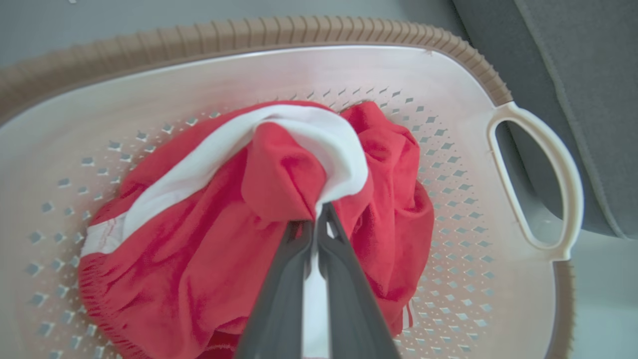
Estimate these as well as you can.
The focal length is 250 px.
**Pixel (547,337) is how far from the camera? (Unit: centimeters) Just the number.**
14

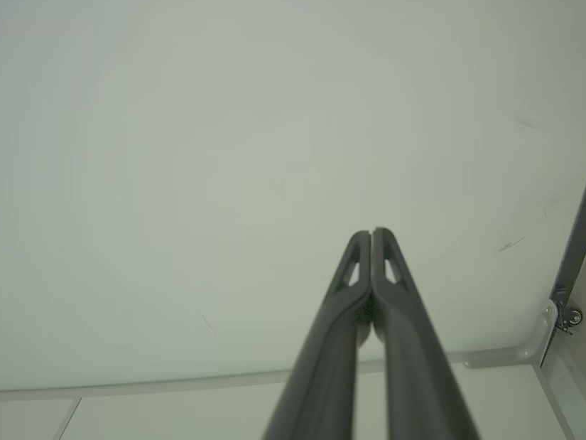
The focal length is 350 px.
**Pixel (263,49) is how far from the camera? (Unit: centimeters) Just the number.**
49

